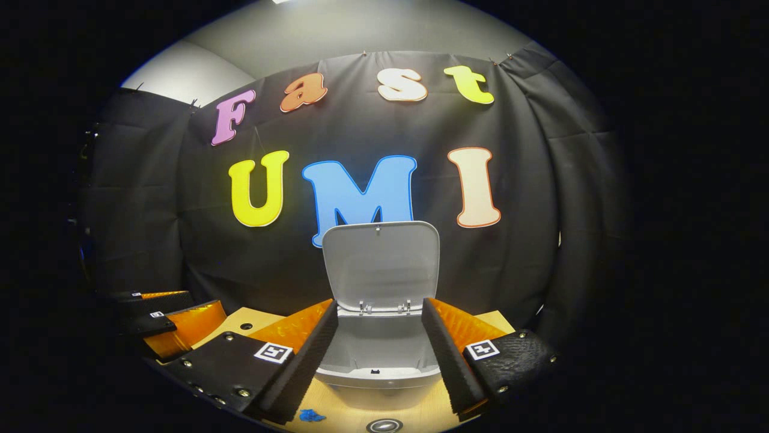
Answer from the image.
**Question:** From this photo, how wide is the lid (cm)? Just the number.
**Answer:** 19.7

